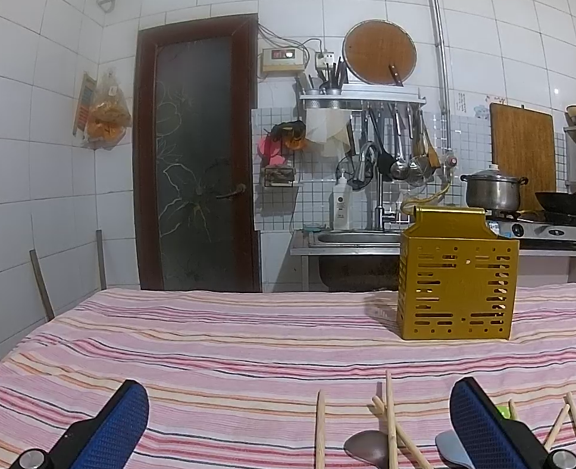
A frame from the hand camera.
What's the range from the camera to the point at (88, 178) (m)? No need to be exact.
1.73m

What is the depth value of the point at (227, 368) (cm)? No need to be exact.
36cm

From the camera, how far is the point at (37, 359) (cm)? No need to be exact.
34cm

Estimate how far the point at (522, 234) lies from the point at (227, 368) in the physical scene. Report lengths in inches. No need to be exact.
51in

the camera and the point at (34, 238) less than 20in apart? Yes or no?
no

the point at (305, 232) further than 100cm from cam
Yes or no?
yes

